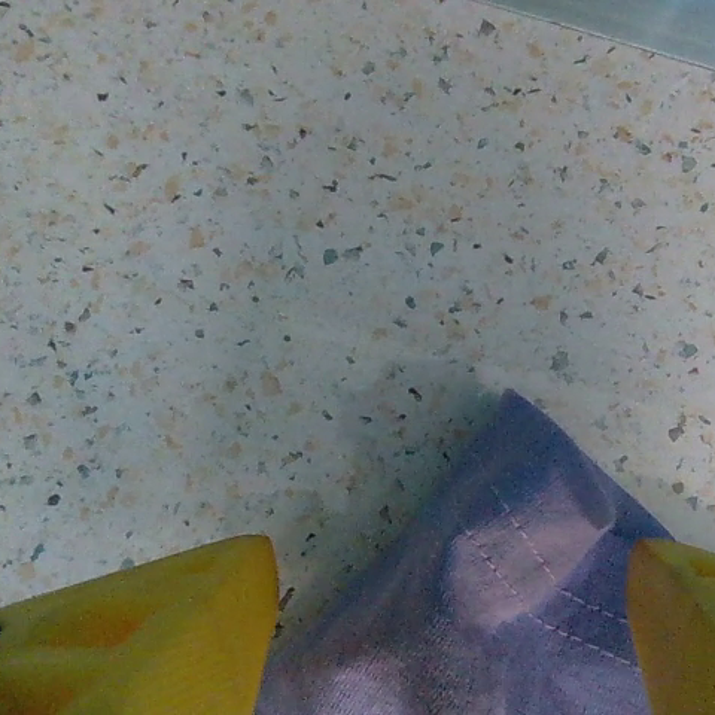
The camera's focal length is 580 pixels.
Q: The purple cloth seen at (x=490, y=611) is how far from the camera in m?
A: Along the camera's viewing axis, the purple cloth is 0.098 meters out.
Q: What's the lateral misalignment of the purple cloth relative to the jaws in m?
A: Centering the tool tip on the purple cloth calls for a sideways translation of 0.007 meters to the right.
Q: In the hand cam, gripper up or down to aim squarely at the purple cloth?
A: Pointing the TCP at the purple cloth means moving it in the image down.
